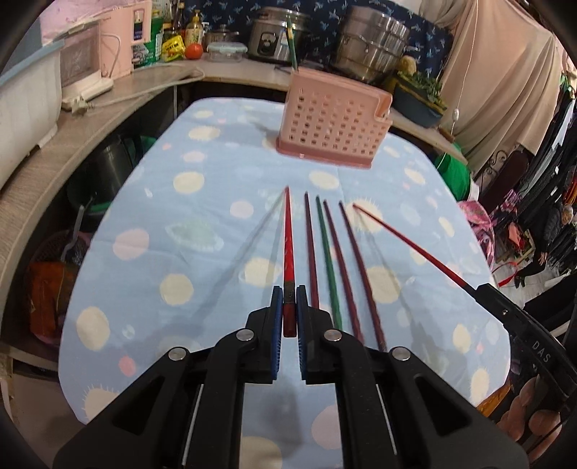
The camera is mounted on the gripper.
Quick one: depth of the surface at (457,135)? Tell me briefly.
The z-distance from the camera to the surface at (457,135) is 101.1cm.
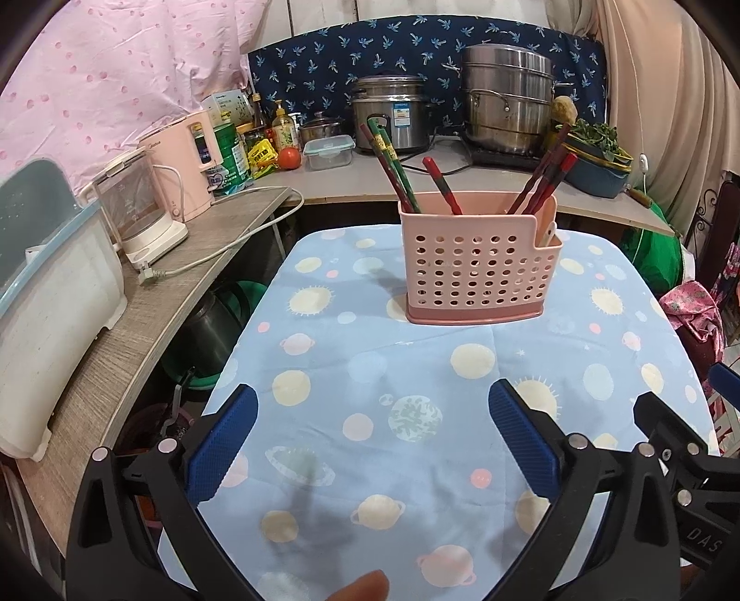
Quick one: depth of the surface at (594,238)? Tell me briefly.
The z-distance from the camera to the surface at (594,238) is 45.2cm.
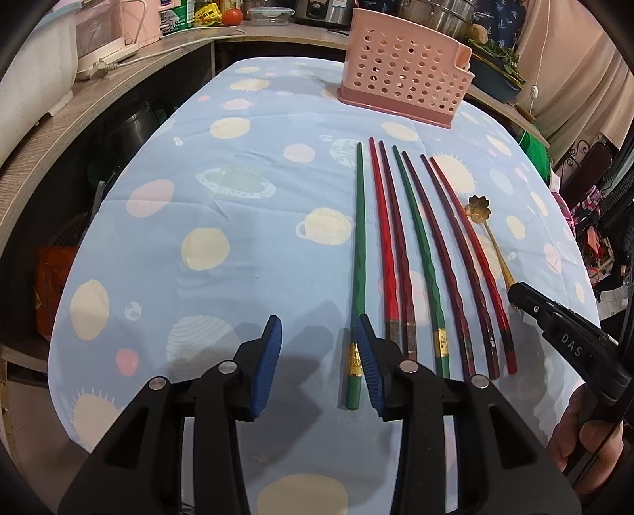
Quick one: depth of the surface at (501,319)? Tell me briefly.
The z-distance from the camera to the surface at (501,319) is 15.6cm.
